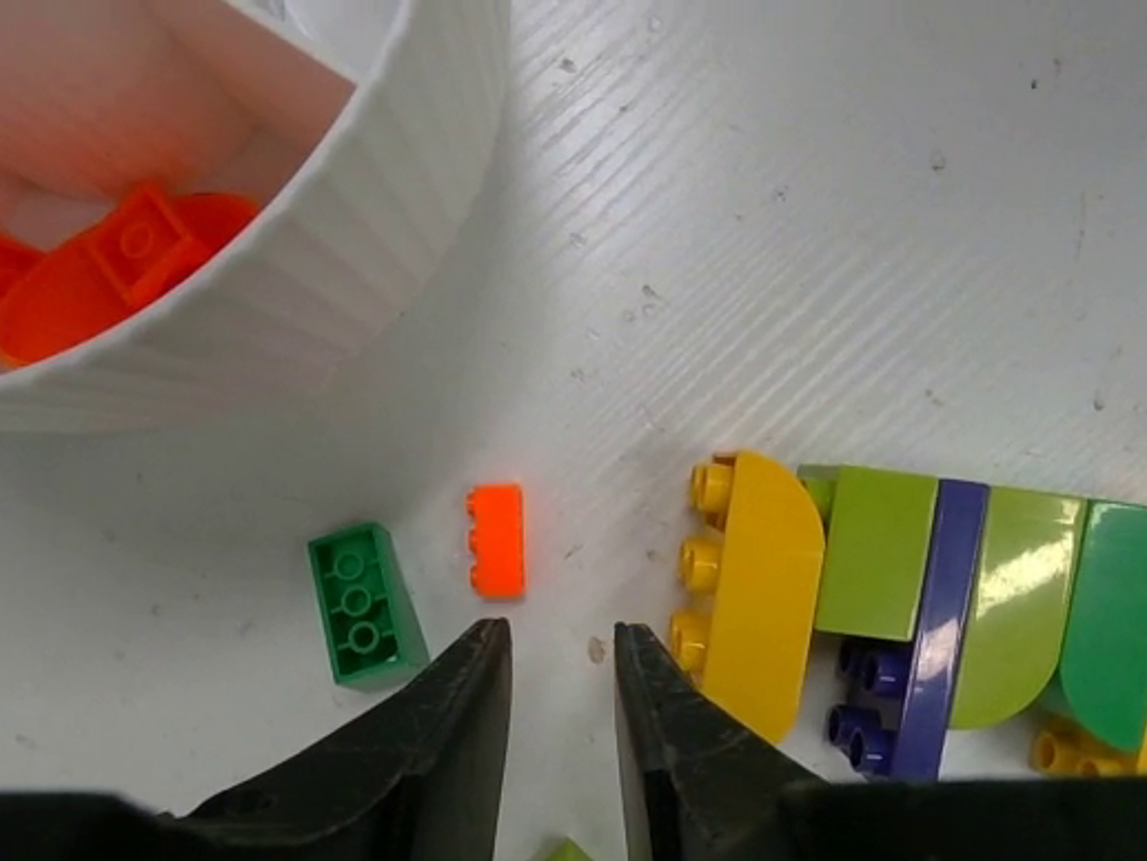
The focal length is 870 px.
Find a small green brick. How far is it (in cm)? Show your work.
Position in the image: (369, 615)
Edge pixels: (322, 621), (407, 593)
Size in the image = √((407 − 322)² + (621 − 593)²) = 89 px
True size ≈ 1.8 cm
Distance from the camera = focal length × true size / size in the image = 870 × 1.8 / 89 = 17.6 cm
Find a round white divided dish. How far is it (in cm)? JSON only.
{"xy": [364, 109], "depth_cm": 9.4}
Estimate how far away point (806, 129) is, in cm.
18.5
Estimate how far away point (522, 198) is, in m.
0.19
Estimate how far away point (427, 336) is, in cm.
18.8
